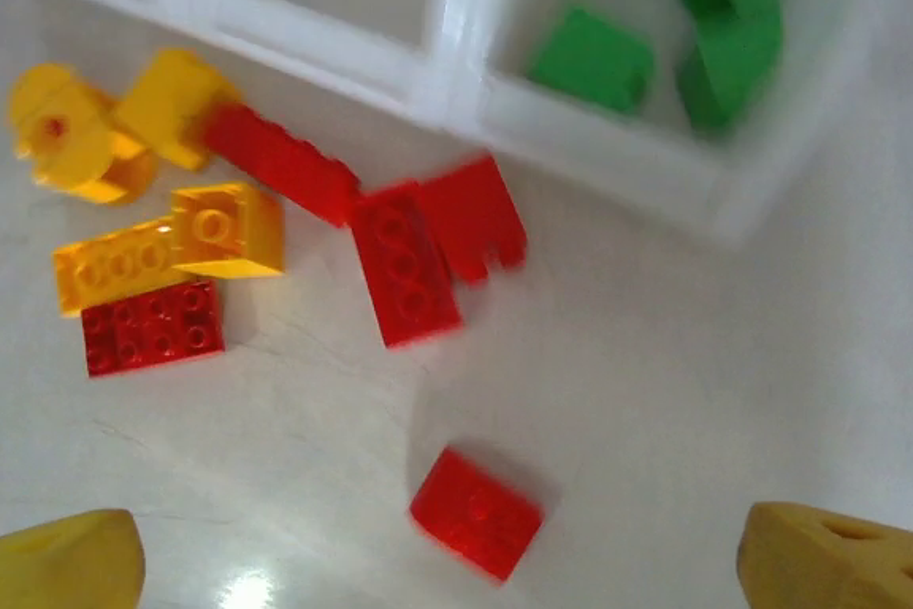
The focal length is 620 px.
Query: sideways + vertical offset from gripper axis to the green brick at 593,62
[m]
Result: right 0.059 m, up 0.052 m
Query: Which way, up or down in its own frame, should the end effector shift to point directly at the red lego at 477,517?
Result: down
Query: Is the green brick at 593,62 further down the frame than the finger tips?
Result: no
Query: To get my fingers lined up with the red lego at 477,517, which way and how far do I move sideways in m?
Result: right 0.016 m
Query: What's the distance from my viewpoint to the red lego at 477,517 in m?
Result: about 0.238 m
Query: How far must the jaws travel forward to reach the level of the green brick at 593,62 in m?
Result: about 0.182 m
